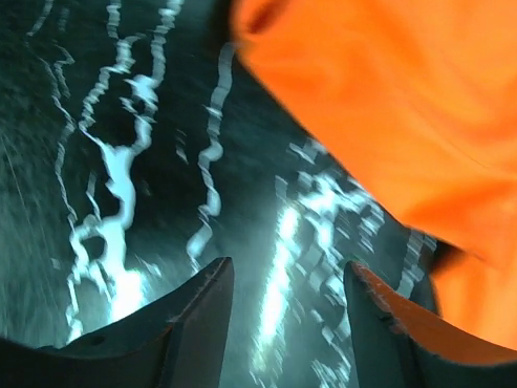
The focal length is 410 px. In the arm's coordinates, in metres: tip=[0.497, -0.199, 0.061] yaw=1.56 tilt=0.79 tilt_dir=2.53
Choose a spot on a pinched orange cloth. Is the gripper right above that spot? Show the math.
Pinched orange cloth: pixel (464, 88)
Going straight down, the gripper lands at: (237, 239)
Gap right in the picture ≈ 0.124 m
Gap up in the picture ≈ 0.073 m
Picture right, in the arm's axes = (cos(yaw), sin(yaw)) = (cos(1.56), sin(1.56)) = (0.011, 1.000)
Picture up, in the arm's axes = (-sin(yaw), cos(yaw)) = (-1.000, 0.011)
Move = gap right × picture right + gap up × picture up = 0.124 × (0.011, 1.000) + 0.073 × (-1.000, 0.011) = (-0.072, 0.125) m
Goal = tip + move = (0.497, -0.199) + (-0.072, 0.125) = (0.425, -0.074) m
Distance to move = √((-0.072)² + 0.125²) = 0.144 m
Lined up (within 0.02 m)? 0.144 ≥ 0.02, so no
